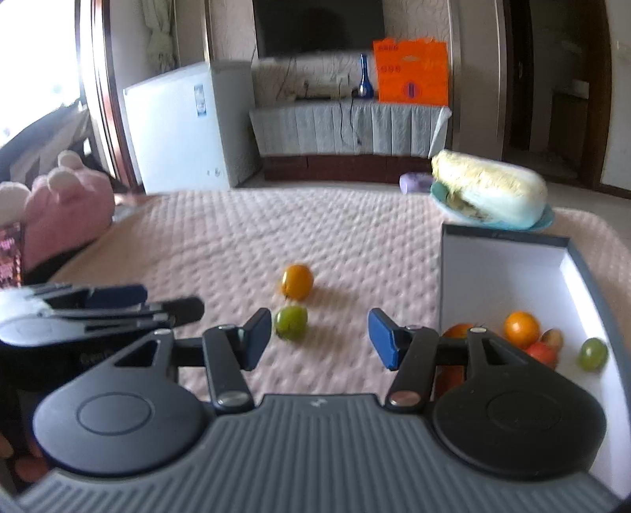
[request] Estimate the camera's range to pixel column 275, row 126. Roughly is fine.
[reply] Somewhere near 1.75m.
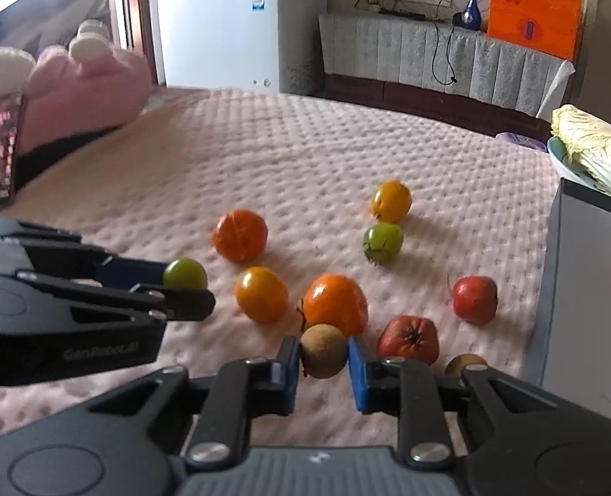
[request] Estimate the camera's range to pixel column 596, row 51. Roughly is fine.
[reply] Somewhere near 1.30m.
